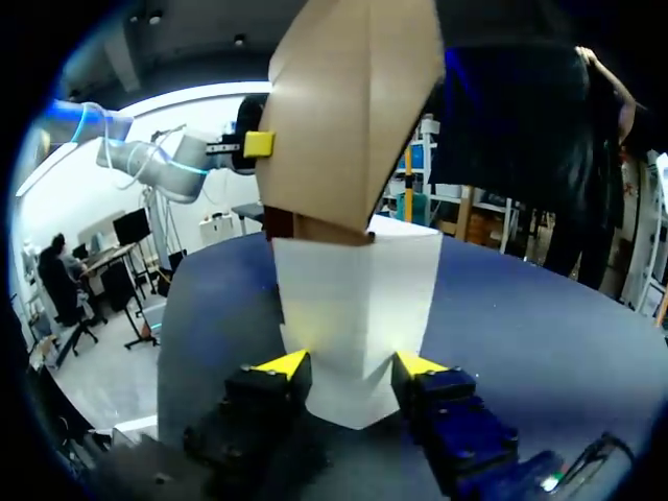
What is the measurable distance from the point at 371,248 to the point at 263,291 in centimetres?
30.6

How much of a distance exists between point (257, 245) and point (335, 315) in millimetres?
564

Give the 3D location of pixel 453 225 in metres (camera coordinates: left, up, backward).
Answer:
(-1.359, 0.546, -2.592)

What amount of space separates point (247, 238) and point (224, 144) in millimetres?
509

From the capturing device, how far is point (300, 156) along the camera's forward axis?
10.9 cm

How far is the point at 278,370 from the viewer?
0.08m

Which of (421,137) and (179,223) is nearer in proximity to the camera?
(179,223)

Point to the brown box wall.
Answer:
(350,116)

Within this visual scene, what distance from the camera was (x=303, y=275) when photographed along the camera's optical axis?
0.10 m

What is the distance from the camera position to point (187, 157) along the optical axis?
306 millimetres

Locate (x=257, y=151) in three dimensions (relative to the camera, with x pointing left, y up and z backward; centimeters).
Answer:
(8.3, 10.5, -16.6)

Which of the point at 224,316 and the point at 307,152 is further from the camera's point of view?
the point at 224,316

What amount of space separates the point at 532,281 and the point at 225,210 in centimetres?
306.7

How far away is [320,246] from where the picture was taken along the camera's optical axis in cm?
8.4

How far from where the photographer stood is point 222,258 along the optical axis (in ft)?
1.65

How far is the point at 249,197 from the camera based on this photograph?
2.67 metres

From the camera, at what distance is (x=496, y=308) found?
0.851ft

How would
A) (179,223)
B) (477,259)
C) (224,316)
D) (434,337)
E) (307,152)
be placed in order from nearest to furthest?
1. (307,152)
2. (434,337)
3. (224,316)
4. (477,259)
5. (179,223)
